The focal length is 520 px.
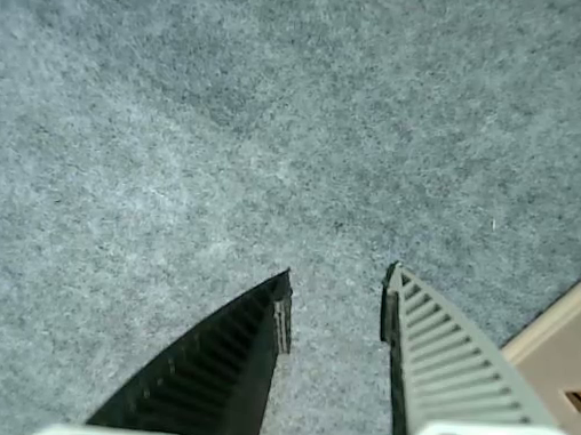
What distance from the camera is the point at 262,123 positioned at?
148mm

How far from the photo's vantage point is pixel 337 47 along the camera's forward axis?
0.142m

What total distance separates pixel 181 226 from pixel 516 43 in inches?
4.30

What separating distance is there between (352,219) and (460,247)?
3.4cm

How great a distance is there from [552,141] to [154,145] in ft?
0.378

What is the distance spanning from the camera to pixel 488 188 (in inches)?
5.98

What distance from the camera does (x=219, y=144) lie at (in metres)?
0.150

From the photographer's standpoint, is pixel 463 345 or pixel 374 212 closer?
pixel 463 345

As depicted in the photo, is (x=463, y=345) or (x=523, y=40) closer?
(x=463, y=345)

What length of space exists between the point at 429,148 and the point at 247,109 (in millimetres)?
54

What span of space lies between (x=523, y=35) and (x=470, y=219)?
53 millimetres

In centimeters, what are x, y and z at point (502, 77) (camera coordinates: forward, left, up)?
(14.3, -5.9, 3.9)

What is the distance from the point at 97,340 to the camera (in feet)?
0.560

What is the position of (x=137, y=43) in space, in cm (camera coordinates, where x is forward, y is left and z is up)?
(14.3, 4.2, 4.8)

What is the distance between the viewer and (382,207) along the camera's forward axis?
0.507ft

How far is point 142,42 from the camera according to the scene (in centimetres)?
14.3

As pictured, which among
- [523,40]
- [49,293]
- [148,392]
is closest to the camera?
[148,392]

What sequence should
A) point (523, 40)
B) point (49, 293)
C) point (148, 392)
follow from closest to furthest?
point (148, 392)
point (523, 40)
point (49, 293)

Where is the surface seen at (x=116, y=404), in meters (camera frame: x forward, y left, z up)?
(0.084, 0.028, -0.030)

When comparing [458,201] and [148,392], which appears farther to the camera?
[458,201]

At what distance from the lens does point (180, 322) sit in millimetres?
168

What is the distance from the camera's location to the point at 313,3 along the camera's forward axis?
139 mm

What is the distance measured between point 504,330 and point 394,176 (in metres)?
0.064
